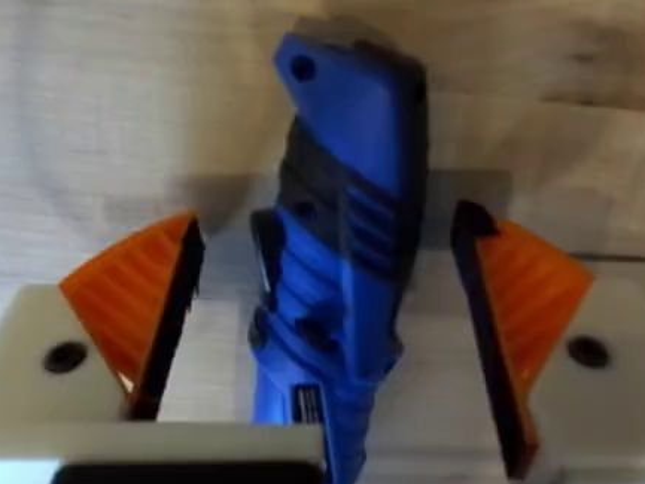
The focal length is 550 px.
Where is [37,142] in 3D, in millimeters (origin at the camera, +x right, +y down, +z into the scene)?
(-102, -36, 192)

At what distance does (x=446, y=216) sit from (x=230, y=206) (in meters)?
0.083

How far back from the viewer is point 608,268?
0.226 m

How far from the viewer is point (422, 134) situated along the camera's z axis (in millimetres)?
189

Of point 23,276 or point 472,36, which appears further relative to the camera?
point 23,276

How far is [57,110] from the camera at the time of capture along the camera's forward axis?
188 millimetres

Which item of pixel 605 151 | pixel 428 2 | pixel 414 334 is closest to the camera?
pixel 428 2

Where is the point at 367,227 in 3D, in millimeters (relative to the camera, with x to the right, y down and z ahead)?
(14, -5, 177)

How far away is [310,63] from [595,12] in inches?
3.80

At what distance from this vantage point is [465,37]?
0.600 feet

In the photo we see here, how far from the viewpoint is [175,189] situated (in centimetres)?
20.2

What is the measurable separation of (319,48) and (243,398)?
157 mm

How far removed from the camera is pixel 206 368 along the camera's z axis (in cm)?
24.0

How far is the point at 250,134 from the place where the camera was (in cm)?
19.4

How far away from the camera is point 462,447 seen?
26.8 cm

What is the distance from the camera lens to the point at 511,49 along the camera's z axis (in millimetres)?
185

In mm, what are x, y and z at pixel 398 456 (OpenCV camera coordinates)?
(37, 104, 269)

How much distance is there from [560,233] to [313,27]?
4.90 inches

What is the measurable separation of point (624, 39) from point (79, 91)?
0.188m

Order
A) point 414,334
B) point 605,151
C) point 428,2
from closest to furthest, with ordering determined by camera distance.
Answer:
point 428,2 < point 605,151 < point 414,334

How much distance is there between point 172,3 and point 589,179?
0.534 feet

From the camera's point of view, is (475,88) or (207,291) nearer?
(475,88)

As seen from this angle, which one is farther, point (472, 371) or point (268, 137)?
point (472, 371)
